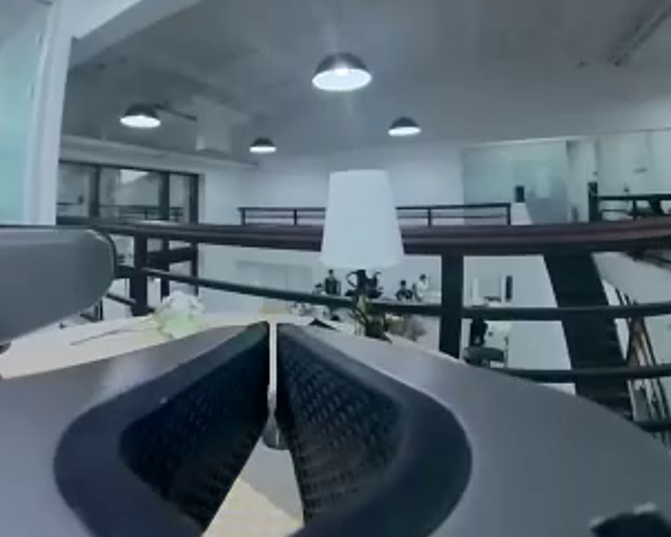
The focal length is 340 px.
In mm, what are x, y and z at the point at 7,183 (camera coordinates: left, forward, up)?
(1908, 1395, 364)

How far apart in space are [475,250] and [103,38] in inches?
86.93

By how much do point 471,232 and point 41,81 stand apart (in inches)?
86.09

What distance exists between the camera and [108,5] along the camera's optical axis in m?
1.219

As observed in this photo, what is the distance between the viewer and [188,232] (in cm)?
127.8

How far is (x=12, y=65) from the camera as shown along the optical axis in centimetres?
119.2

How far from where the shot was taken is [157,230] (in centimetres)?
134.2

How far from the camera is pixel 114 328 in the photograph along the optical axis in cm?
73.2

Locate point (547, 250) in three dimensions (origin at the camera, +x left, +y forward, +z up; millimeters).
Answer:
(-548, 844, 21)

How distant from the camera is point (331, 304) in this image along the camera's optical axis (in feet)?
3.667

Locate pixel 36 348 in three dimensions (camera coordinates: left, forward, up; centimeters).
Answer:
(59.9, 56.5, -21.2)

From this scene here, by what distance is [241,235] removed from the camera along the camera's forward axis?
117.8cm

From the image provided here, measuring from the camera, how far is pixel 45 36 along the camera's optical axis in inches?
46.50

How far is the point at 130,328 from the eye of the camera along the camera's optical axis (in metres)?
0.750
